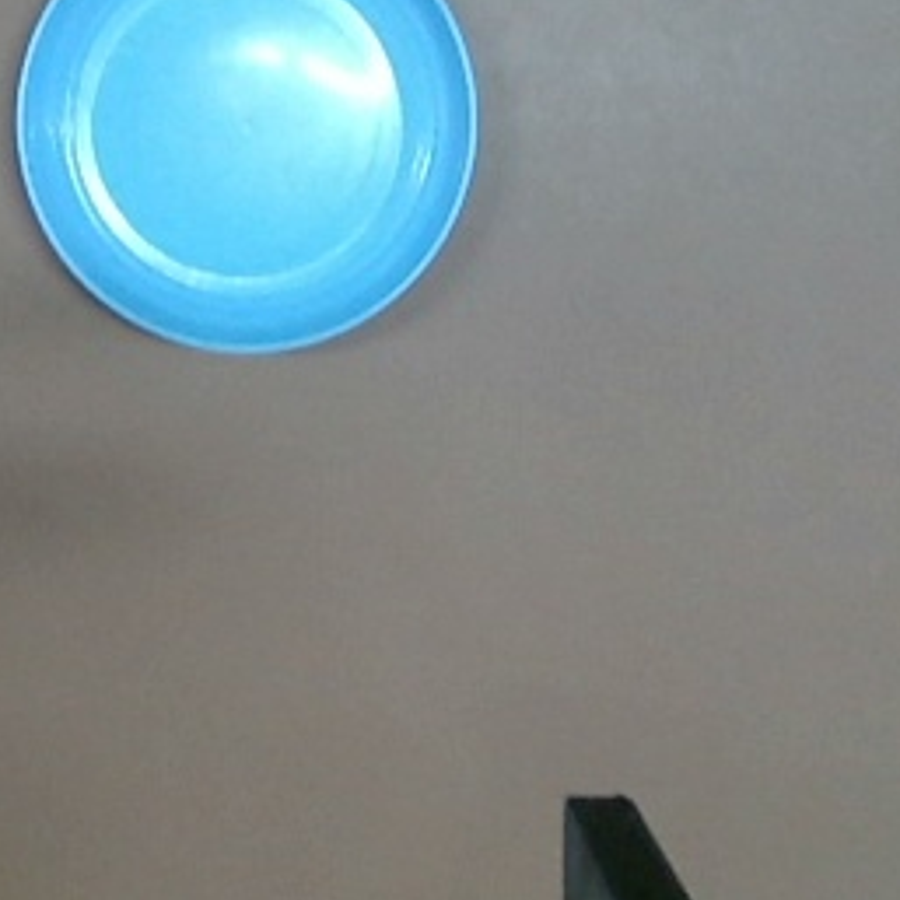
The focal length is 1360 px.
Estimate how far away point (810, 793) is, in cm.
65.3
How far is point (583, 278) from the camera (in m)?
0.617
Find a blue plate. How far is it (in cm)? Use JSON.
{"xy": [246, 92], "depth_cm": 60.0}
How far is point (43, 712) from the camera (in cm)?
65.1
